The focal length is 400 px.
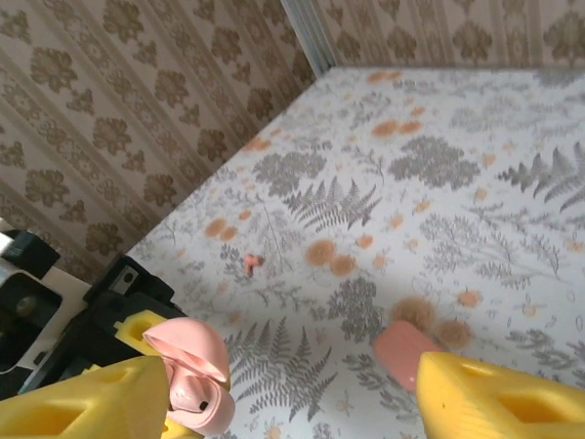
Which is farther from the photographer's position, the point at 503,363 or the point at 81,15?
the point at 81,15

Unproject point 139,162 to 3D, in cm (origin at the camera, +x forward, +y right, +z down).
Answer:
(75.7, -29.1, -10.8)

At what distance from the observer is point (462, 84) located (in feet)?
1.98

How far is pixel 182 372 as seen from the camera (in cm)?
17.5

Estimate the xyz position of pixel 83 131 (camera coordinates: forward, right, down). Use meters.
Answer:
(0.686, -0.363, -0.152)

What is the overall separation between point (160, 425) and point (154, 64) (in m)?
0.74

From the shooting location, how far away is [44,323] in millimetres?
191

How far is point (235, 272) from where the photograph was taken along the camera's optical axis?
542 millimetres

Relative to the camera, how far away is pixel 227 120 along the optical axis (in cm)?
83.8

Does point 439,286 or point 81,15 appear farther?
point 81,15

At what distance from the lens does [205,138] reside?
2.698ft

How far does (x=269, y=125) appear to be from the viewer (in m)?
0.80

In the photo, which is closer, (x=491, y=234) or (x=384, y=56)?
(x=491, y=234)

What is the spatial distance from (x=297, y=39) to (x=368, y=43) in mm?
166

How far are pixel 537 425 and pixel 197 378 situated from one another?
0.14 meters

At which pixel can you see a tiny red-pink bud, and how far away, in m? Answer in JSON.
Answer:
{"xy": [253, 263], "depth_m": 0.527}

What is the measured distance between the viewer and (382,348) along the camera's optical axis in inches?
13.82

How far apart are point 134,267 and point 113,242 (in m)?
0.58

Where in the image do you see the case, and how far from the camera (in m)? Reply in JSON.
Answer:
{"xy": [195, 380], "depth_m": 0.168}
